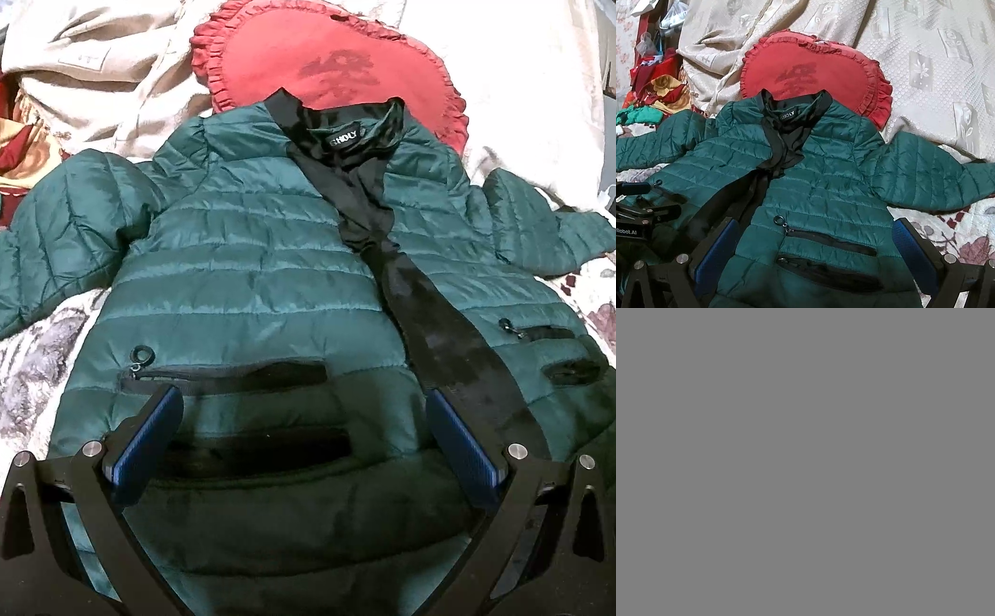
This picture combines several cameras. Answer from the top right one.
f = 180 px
What's the depth to the frilled red heart cushion at pixel x=811, y=75? -> Approx. 16.9 in
the point at x=670, y=100 vs the point at x=732, y=108, which is further away -> The point at x=670, y=100
For the log: distance between the point at x=910, y=129 and the frilled red heart cushion at pixel x=811, y=75? -> Approx. 11.4 in
Give me the range from the camera to the point at x=924, y=257. -> Approx. 2.5 in
Judge whether the point at x=906, y=197 lies more than 8 in away from the camera. -> Yes
Does the point at x=910, y=129 sit beyond the 8.9 in mark from the camera? -> Yes
How far is the point at x=842, y=56 located from the point at x=924, y=257? -> Approx. 18.2 in
